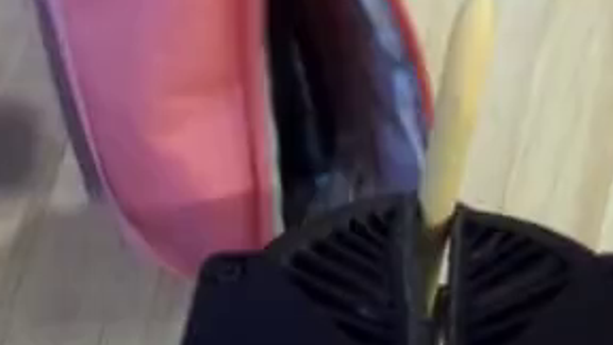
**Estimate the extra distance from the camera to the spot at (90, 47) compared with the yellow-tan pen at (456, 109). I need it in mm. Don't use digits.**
seventy-two millimetres

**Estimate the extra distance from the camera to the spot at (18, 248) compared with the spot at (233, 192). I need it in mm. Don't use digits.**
forty-seven millimetres

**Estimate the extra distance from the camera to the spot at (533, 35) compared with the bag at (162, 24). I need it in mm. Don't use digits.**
one hundred seventy-one millimetres

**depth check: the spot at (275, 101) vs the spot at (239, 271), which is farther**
the spot at (275, 101)

